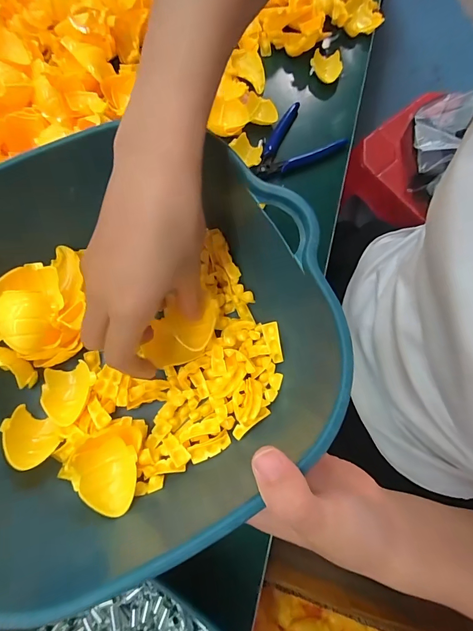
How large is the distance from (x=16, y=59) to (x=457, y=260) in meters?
0.46

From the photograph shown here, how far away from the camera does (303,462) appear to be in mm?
168

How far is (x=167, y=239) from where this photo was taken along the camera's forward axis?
0.623ft

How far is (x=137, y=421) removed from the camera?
252 mm

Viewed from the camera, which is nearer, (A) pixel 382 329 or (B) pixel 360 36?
(A) pixel 382 329

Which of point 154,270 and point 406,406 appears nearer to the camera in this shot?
point 154,270

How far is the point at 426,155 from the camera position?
0.66 metres

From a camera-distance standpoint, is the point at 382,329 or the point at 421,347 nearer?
the point at 421,347

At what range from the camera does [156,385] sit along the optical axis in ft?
0.86

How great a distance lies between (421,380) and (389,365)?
0.05 m

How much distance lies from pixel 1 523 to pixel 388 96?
6.295 ft

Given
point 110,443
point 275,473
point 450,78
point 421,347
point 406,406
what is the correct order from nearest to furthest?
point 275,473, point 110,443, point 421,347, point 406,406, point 450,78

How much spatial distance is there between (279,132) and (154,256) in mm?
309

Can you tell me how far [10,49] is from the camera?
36.9cm

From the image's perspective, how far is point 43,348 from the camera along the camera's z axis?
0.809 ft

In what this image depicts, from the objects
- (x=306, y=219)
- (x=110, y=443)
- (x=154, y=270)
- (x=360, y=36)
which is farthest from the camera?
(x=360, y=36)

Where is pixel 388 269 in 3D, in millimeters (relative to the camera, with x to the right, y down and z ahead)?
(171, -51, 399)

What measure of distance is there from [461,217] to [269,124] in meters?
0.28

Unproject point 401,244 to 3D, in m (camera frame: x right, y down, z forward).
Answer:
(0.197, -0.086, 0.425)

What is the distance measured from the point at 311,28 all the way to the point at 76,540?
22.72 inches

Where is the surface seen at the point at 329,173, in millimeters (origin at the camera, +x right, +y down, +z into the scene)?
(109, -167, 416)

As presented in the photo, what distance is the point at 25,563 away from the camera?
0.18m

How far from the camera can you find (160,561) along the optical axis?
0.516ft
